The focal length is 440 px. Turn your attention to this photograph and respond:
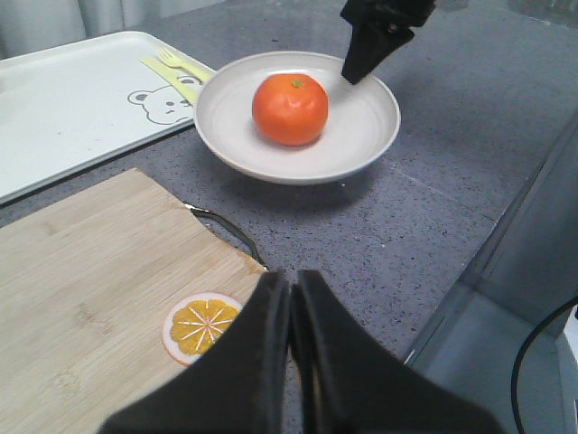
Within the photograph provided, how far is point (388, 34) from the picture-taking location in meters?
0.428

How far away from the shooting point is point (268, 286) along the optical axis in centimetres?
11.1

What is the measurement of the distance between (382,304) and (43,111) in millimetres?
431

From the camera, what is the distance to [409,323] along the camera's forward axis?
0.341 meters

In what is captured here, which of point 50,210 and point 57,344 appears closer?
point 57,344

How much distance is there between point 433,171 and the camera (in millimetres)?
492

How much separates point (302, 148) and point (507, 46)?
564 millimetres

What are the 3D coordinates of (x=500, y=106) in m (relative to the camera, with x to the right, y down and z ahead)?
(0.293, -0.126, 0.621)

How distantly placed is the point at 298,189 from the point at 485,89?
0.381 meters

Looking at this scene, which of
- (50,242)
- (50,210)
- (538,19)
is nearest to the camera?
(50,242)

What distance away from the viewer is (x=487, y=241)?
1.418 ft

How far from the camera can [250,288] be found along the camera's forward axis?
33.2 cm

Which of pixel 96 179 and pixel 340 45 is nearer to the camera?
pixel 96 179

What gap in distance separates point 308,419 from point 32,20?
0.719 metres

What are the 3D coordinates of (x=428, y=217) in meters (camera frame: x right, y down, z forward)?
(0.136, 0.020, 0.435)

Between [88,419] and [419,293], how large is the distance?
0.822 feet

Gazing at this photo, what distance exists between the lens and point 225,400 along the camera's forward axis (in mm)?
63

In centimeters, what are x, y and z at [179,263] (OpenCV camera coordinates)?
(-8.6, 5.2, 34.6)

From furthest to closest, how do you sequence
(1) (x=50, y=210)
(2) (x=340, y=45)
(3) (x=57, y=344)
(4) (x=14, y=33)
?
(2) (x=340, y=45) > (4) (x=14, y=33) > (1) (x=50, y=210) > (3) (x=57, y=344)

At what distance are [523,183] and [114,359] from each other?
0.437 meters

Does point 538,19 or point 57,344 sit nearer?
point 57,344

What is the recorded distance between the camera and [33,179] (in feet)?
1.340

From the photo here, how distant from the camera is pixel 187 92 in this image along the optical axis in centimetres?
56.7
